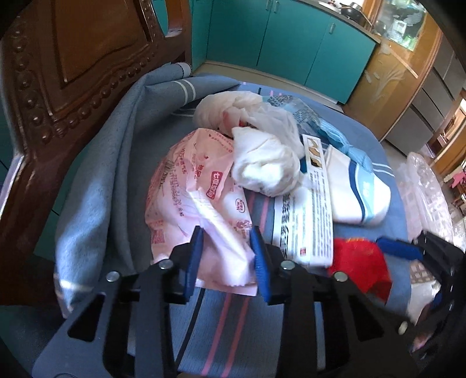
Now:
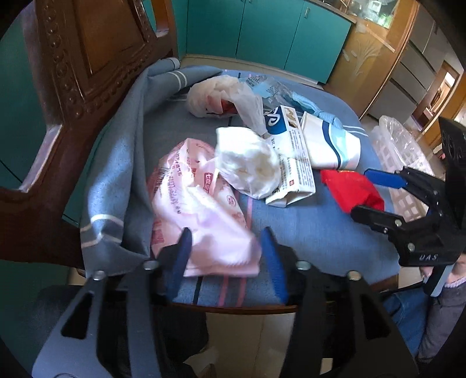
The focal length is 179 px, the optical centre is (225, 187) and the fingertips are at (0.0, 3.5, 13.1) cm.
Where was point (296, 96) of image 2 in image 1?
[324, 125]
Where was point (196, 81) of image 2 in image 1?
[208, 94]
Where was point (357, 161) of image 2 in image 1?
[383, 215]
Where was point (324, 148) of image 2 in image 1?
[347, 197]
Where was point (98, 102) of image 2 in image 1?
[73, 119]
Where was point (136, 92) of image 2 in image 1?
[126, 105]
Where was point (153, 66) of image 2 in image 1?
[154, 72]
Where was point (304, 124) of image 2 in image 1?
[329, 161]
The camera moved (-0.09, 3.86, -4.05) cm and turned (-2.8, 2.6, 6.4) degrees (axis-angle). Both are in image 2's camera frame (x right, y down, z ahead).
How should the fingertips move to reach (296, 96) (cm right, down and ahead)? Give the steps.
In image 1: (324, 125)
Lens distortion: large, but it has little effect on this depth
With the camera's turn undone = (324, 125) rotated by (2.8, -2.6, -6.4) degrees = (308, 106)
Shift in x = 308 − 296 = 12 px
Pixels from centre = 308 − 225 = 83 px
Depth = (focal length × move right − pixels from centre × move ahead) ÷ shift = (179 × (-0.09) − 83 × (-4.05)) ÷ 12 = (-16.11 − (-336.15)) ÷ 12 = 320.04 ÷ 12 = 26.7 cm
Right of the camera ≈ 12.5 cm
Down from the camera ≈ -15.9 cm
From the fingertips = (right, down, depth) − fingertips = (12.5, -15.9, 26.7) − (0.0, 3.5, 13.1) = (12.5, -19.4, 13.6) cm
Would closing now pinch that exact spot? no
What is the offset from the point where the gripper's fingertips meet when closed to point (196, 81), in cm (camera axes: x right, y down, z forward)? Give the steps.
In image 1: (208, 94)
Lens distortion: too large to triangulate
Depth ≈ 25.5 cm
Right of the camera ≈ -4.8 cm
Down from the camera ≈ -17.4 cm
From the fingertips = (right, down, depth) − fingertips = (-4.8, -17.4, 25.5) − (0.0, 3.5, 13.1) = (-4.8, -20.9, 12.4) cm
Would closing now pinch that exact spot? no
